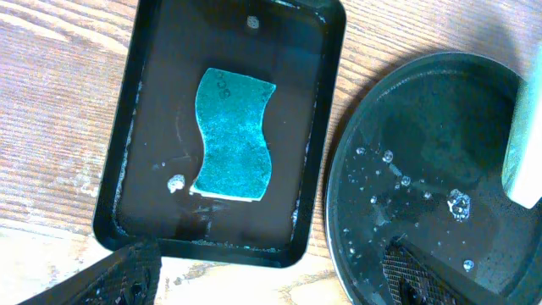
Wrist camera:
Operator: pixel 408,180 or pixel 224,60 nearer to camera
Reply in plain English.
Robot: Pixel 224,60 is nearer.
Operator: pixel 467,136 or pixel 37,108 nearer to camera
Reply in plain English.
Robot: Pixel 37,108 is nearer.
Operator: Is the gap between the camera and pixel 254,272 smaller than 220 millimeters? (yes/no)
Robot: no
